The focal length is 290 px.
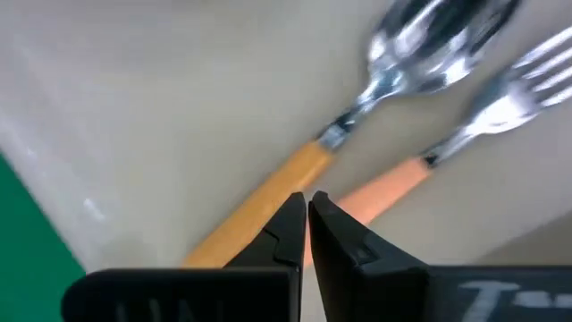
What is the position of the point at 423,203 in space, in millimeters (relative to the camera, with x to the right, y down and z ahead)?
(66, 21, 137)

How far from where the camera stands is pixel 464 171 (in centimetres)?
13.3

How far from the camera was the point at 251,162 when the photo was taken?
0.146 meters

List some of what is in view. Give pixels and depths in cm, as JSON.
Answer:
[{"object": "fork", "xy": [465, 125], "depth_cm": 13.0}, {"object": "spoon", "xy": [295, 174], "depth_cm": 14.0}]

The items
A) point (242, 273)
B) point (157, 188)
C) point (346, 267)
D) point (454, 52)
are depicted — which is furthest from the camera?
point (157, 188)

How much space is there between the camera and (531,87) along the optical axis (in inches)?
4.92

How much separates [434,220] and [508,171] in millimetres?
39

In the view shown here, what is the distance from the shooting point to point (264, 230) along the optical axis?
7.4cm

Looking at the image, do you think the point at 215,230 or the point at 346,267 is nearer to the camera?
the point at 346,267

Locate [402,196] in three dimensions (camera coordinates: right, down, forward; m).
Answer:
(0.056, 0.017, 0.137)

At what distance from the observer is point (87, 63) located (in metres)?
0.151

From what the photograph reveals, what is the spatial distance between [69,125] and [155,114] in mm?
52

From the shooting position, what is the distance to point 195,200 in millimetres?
152

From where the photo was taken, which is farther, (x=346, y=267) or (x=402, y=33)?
(x=402, y=33)

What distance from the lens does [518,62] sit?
125 millimetres

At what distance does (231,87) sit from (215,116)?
1.7 centimetres

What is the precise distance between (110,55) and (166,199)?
0.264ft

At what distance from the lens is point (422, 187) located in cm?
13.6
